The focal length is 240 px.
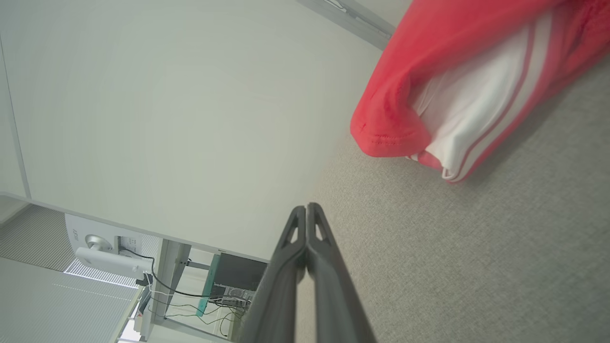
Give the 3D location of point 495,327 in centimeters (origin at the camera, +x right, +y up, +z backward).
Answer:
(11.0, -7.9, -13.1)

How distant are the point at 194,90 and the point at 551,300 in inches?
32.12

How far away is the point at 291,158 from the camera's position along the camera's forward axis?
85.3 centimetres

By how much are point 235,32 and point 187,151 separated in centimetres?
39.4

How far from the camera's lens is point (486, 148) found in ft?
0.479

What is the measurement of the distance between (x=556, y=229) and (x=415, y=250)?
91 mm

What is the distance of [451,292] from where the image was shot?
15.9 cm

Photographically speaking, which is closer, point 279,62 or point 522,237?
point 522,237

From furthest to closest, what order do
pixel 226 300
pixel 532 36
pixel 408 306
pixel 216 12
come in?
1. pixel 226 300
2. pixel 216 12
3. pixel 408 306
4. pixel 532 36

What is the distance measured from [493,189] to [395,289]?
10.8cm

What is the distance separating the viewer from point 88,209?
811 millimetres

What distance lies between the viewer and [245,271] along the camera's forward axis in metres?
1.612

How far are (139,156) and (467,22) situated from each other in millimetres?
889

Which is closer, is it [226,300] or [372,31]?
[372,31]

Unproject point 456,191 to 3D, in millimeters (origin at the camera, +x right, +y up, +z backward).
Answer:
(116, 0, -177)

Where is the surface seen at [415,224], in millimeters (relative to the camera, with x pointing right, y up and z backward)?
(95, -29, -200)

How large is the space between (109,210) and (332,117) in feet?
2.819

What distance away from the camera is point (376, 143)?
0.584ft

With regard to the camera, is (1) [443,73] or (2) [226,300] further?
(2) [226,300]

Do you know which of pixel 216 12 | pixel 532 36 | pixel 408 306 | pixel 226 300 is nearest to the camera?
pixel 532 36

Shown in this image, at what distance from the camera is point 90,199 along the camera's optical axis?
2.606 feet

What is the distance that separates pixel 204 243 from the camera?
973mm

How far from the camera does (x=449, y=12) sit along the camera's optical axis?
15.1 cm
